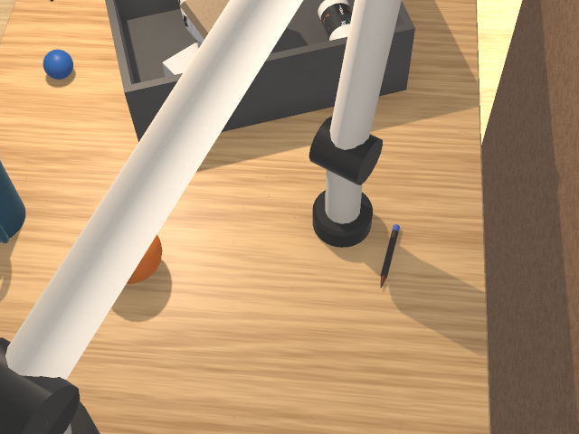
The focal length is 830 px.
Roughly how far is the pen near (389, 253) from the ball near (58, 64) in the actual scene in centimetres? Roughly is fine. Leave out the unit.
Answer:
54
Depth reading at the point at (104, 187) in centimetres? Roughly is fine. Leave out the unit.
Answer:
110
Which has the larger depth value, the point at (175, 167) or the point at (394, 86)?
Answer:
point at (394, 86)
